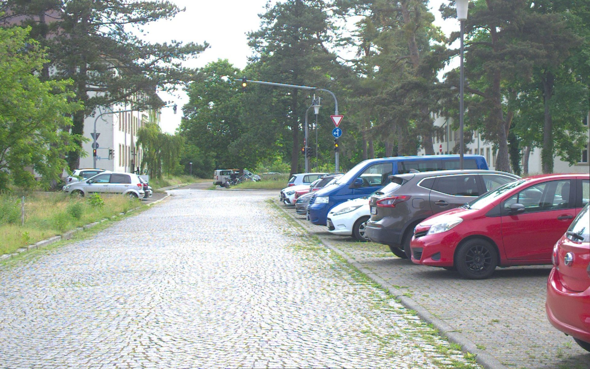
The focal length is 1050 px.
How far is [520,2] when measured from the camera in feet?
160

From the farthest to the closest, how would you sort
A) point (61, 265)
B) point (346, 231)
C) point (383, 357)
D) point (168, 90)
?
point (168, 90)
point (346, 231)
point (61, 265)
point (383, 357)

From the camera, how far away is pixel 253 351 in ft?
29.2

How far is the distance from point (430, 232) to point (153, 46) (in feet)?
194

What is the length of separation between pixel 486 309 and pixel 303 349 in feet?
12.3

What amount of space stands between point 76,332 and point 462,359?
3557 millimetres

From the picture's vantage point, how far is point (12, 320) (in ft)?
35.4

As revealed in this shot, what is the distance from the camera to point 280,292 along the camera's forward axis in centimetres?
1326

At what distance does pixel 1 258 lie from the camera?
18.4 meters

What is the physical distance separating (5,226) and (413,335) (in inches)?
647

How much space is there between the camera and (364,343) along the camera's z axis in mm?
9659

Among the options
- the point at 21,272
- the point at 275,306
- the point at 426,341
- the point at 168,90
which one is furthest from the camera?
the point at 168,90

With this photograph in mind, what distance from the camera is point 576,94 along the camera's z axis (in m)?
60.0

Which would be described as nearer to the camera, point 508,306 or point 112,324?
point 112,324

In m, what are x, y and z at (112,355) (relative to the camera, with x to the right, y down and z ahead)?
(-1.50, 1.44, 8.77)

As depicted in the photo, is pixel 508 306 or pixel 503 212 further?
pixel 503 212

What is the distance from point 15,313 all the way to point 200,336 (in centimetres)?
289

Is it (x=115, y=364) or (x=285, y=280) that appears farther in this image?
(x=285, y=280)

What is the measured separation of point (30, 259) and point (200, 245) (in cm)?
366

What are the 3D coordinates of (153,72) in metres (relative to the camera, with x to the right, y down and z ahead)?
(-8.77, -6.78, 66.35)

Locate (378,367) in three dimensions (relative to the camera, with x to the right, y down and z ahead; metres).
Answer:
(0.67, 1.47, 8.32)

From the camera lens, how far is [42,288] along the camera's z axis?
13815 millimetres

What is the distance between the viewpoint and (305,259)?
61.5ft
